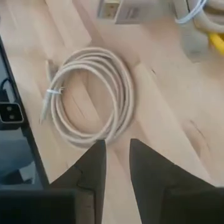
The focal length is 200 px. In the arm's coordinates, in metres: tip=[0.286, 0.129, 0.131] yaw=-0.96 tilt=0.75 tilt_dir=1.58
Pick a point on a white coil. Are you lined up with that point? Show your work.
White coil: pixel (88, 96)
Spot straight below the gripper: (187, 134)
Offset right in the picture ≈ -0.140 m
Offset up in the picture ≈ 0.050 m
Picture right, in the arm's axes = (cos(yaw), sin(yaw)) = (cos(-0.96), sin(-0.96)) = (0.574, -0.819)
Picture up, in the arm's axes = (-sin(yaw), cos(yaw)) = (0.819, 0.574)
Move = offset right * picture right + offset up * picture up = -0.140 * (0.574, -0.819) + 0.050 * (0.819, 0.574) = (-0.039, 0.143) m
Target = tip + move = (0.286, 0.129) + (-0.039, 0.143) = (0.247, 0.272) m
Length of the move = sqrt((-0.039)^2 + 0.143^2) = 0.148 m
Lined up (within 0.02 m)? 0.148 >= 0.02, so no
